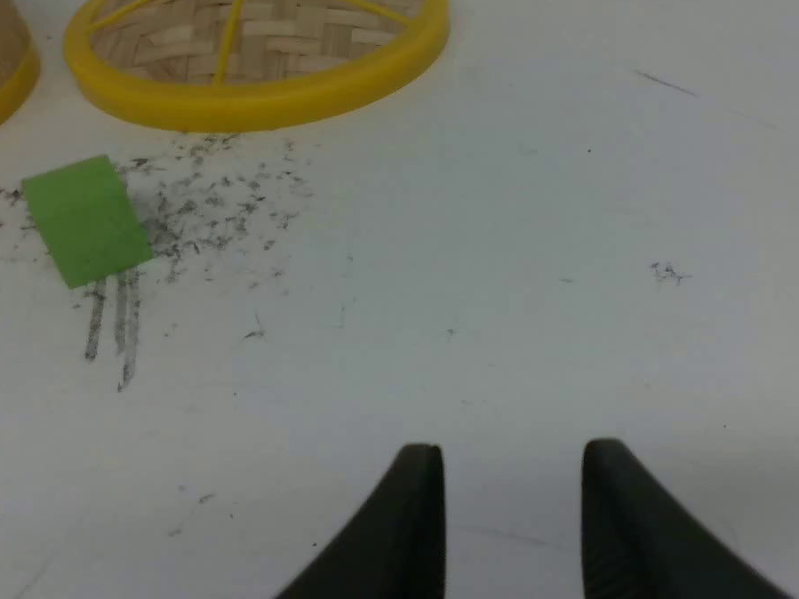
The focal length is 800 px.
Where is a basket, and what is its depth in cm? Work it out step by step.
Position in the image: (220, 44)
Edges: (65, 45), (443, 45)
Size in pixels = 443 - 65 = 378 px
Real size ≈ 21.1 cm
Depth = focal length · real size / size in pixels = 800 · 21.1 / 378 = 44.7 cm
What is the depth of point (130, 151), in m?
0.404
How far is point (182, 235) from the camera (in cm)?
35.1
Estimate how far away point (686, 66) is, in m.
0.450
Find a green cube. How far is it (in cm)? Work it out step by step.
Position in the image: (93, 235)
Edges: (63, 168), (111, 274)
Size in pixels = √((111 - 63)² + (274 - 168)²) = 116 px
Real size ≈ 4.6 cm
Depth = focal length · real size / size in pixels = 800 · 4.6 / 116 = 31.7 cm
